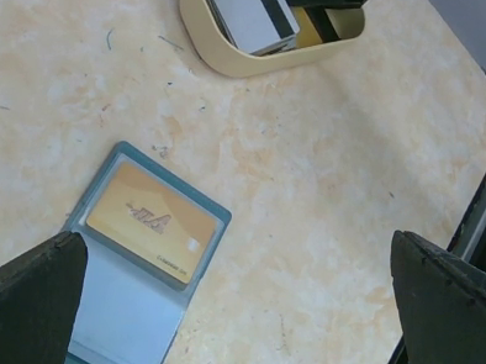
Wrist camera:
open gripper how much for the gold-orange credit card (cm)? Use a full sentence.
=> The gold-orange credit card is approximately 5.4 cm in width.
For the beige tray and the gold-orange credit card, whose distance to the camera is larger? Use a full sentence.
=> As for the beige tray and the gold-orange credit card, the farther away is the beige tray.
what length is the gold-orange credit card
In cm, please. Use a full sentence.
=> The actual length of the gold-orange credit card is close to 8.6 cm.
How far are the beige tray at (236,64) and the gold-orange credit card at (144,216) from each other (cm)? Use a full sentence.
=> distance from the beige tray at (236,64) to the gold-orange credit card at (144,216) is roughly 15.7 cm
